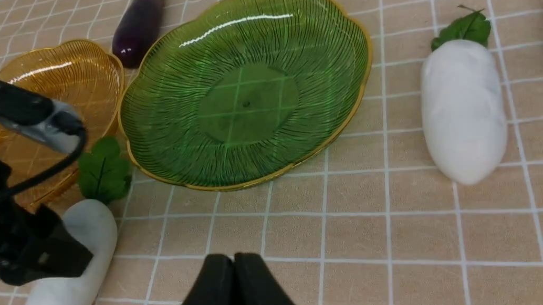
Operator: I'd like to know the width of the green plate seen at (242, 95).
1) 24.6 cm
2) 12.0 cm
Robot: 1
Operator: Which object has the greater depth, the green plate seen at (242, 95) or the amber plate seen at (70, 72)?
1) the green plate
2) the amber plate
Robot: 2
